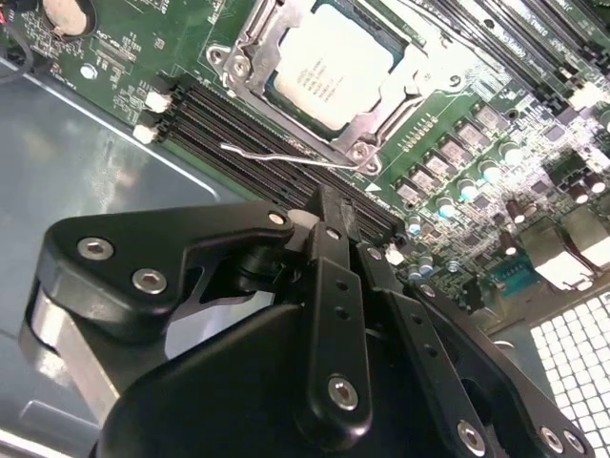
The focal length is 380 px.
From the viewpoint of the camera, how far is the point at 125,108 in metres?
0.203

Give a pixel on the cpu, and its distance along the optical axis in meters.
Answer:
(334, 72), 0.167 meters

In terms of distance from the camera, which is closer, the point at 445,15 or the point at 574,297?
the point at 445,15

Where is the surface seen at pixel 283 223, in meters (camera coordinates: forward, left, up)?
(0.111, 0.006, 0.001)

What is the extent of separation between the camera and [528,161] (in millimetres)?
186

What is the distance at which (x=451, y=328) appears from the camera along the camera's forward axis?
4.14 inches

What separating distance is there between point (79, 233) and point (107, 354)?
2.4cm

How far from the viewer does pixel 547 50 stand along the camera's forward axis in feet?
0.502

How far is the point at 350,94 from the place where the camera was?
0.172 metres

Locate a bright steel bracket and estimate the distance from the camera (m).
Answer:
(400, 91), 0.169 m

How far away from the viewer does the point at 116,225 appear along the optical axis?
0.256ft

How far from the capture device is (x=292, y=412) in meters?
0.063

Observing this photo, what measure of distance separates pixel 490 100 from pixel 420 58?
0.131 ft

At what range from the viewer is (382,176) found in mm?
204

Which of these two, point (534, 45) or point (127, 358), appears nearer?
point (127, 358)

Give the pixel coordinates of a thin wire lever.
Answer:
(297,160)

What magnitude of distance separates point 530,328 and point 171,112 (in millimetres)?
222

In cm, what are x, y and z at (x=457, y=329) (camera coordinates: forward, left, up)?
(10.5, -4.3, -2.9)

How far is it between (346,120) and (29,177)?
18.4 centimetres

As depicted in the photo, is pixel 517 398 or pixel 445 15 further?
pixel 445 15
